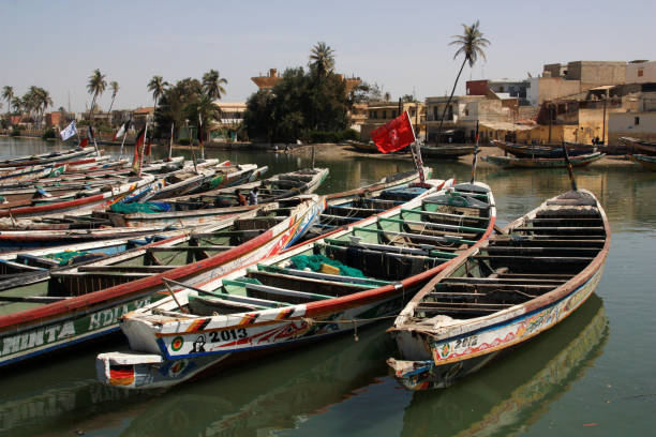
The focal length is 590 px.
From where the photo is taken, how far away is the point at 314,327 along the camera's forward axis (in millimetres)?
9008

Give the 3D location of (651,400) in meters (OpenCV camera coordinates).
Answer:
(4.53, 2.55, 8.20)

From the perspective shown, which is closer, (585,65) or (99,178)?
(99,178)

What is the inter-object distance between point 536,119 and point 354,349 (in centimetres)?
5913

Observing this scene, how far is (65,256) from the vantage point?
12016 millimetres

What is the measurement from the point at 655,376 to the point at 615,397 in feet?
3.49

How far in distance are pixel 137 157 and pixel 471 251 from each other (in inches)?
639

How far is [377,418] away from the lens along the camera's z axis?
25.8 feet

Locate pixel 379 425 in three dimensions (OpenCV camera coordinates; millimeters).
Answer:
(685, 2732, 7707)

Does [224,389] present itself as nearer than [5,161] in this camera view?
Yes

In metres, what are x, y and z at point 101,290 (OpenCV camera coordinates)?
(-3.60, 1.15, 9.29)

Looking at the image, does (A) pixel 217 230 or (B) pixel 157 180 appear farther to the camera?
(B) pixel 157 180

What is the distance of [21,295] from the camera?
9.88 m

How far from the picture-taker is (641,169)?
41094 millimetres

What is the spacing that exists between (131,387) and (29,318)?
2056mm

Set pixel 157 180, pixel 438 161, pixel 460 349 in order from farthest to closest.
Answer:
1. pixel 438 161
2. pixel 157 180
3. pixel 460 349

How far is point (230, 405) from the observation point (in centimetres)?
836

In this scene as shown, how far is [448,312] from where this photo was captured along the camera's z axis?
8.54m

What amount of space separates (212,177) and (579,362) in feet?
64.4

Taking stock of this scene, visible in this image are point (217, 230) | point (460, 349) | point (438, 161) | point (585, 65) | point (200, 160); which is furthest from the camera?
point (585, 65)

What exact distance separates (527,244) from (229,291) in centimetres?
638

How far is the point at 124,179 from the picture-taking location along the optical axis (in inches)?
980

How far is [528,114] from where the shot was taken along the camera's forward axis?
212ft
